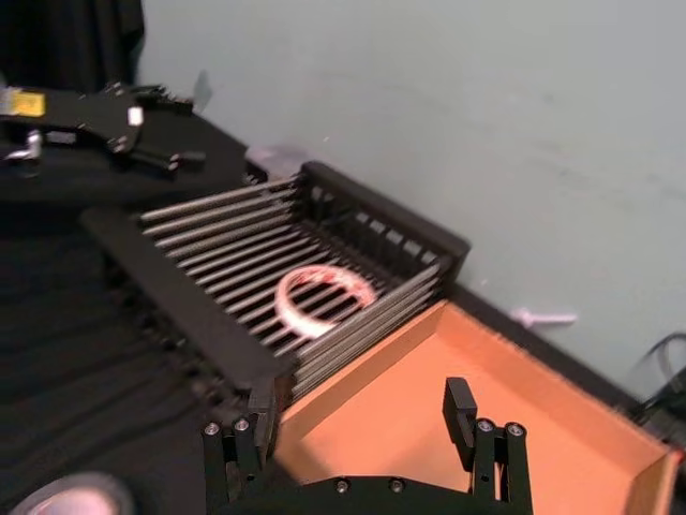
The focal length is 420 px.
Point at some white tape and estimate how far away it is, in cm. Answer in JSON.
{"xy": [287, 303], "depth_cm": 37.4}
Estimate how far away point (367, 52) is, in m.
0.525
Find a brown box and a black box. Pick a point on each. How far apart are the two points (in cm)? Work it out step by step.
Brown box: pixel (408, 420), depth ≈ 32.7 cm
Black box: pixel (161, 279), depth ≈ 27.7 cm
Gap across the image ≈ 20.3 cm
Depth gap = 32.7 - 27.7 = 5.0 cm
Distance = √(gap across the image² + depth gap²) = √(20.3² + 5.0²) = 20.9 cm
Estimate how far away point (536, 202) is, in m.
0.426
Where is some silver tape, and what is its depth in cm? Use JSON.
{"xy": [75, 496], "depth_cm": 22.1}
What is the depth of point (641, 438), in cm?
30.9
